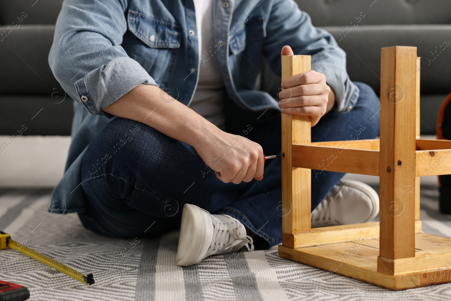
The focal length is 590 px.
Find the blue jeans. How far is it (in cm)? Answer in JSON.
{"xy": [180, 177], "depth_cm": 129.6}
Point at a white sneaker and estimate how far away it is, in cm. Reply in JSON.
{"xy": [208, 235], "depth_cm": 121.5}
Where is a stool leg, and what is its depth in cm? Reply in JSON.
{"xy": [397, 154], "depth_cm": 105.6}
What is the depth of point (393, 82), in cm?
104.7
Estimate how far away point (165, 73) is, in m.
1.47
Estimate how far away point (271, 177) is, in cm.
143.4
